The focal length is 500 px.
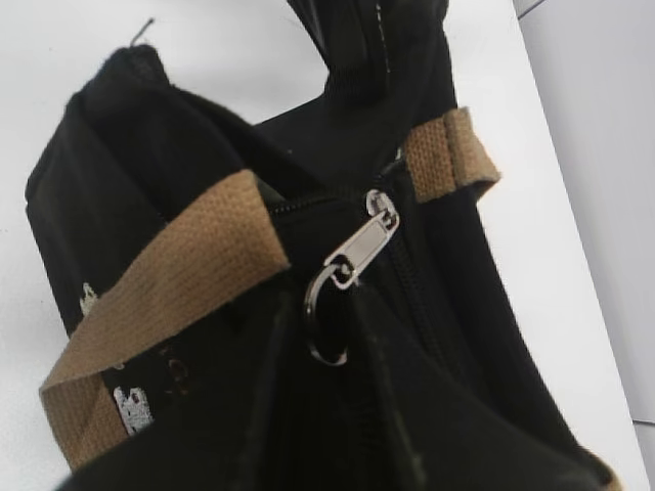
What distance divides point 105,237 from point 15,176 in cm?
15.1

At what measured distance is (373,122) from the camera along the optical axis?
7.29 inches

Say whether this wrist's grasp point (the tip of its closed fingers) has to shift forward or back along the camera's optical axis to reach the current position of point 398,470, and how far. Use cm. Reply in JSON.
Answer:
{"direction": "back", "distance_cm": 5.8}

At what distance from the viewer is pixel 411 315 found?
13.9 centimetres

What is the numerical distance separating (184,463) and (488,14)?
1.673 ft

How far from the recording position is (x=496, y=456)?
0.06 metres

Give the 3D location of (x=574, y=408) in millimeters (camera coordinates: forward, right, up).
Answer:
(415, 201, -149)

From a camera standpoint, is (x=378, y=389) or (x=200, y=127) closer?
(x=378, y=389)

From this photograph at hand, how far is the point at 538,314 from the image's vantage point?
0.42 m

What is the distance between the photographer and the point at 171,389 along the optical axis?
7.11 inches

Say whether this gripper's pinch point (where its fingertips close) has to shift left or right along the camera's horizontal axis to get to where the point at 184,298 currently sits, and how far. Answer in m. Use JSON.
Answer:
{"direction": "left", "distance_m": 0.036}

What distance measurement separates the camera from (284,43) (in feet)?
1.18

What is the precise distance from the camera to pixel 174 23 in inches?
12.92

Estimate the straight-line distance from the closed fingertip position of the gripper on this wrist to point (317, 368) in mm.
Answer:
9

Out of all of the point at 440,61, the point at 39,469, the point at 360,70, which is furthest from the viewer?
the point at 39,469

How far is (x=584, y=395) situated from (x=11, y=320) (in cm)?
42.1

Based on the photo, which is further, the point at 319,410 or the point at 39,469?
the point at 39,469

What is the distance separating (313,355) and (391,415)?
47 millimetres

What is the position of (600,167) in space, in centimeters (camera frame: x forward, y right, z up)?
(46.6, 24.9, 5.5)

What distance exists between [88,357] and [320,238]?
0.316ft

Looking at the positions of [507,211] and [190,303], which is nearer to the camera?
[190,303]

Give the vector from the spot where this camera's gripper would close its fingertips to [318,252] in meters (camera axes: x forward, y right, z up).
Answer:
(0.003, -0.002, 0.019)

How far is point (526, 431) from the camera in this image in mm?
159

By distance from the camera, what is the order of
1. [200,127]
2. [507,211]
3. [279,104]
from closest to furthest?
1. [200,127]
2. [279,104]
3. [507,211]

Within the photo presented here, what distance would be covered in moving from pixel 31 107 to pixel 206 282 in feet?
0.73

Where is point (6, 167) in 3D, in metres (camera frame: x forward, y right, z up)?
(0.269, -0.171, 0.032)

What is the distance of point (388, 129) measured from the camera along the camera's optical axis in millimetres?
173
